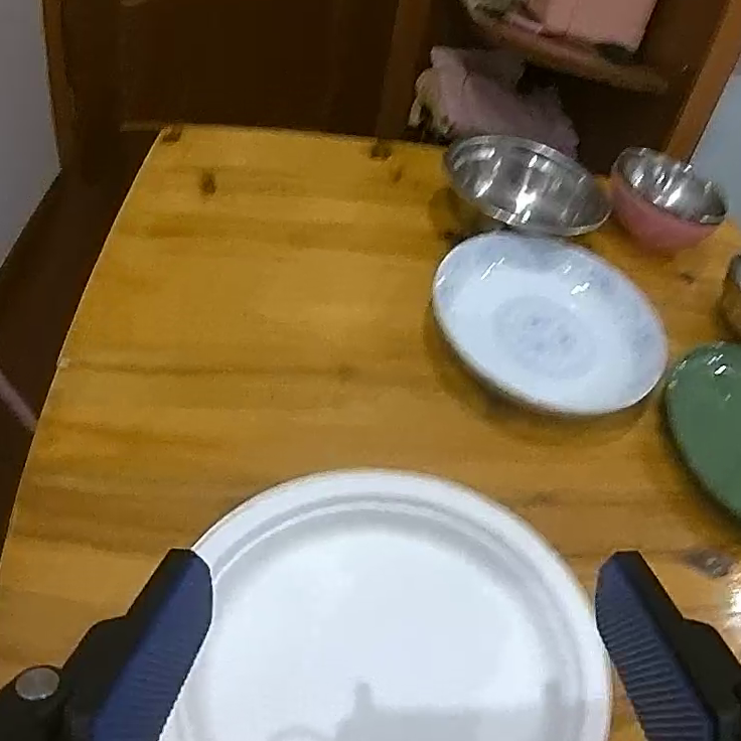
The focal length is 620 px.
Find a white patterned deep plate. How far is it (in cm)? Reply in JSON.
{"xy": [548, 320], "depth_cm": 46.2}
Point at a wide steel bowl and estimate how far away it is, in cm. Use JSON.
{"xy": [526, 184], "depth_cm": 54.9}
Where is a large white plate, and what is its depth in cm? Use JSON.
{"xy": [390, 684], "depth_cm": 28.1}
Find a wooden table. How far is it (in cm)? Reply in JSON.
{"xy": [251, 361], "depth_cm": 39.9}
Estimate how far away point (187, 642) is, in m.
0.103
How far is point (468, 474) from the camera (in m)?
0.372
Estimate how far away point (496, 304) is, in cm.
46.2
